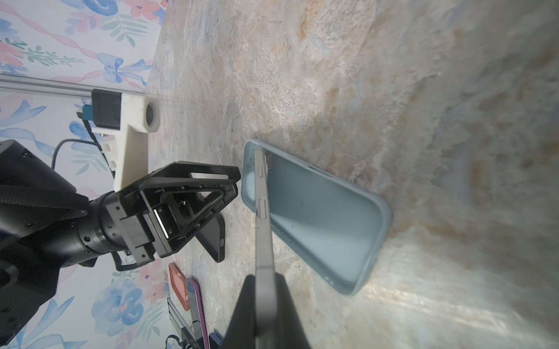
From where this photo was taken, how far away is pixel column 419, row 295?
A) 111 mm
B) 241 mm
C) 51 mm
A
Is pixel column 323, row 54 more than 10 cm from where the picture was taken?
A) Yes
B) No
A
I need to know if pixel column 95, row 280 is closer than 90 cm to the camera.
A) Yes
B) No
A
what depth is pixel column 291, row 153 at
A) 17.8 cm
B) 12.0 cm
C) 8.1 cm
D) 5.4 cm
A
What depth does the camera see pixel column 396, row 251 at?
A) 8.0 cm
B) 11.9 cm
B
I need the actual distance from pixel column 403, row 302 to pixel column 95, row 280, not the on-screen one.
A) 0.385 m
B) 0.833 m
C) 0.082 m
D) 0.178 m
B
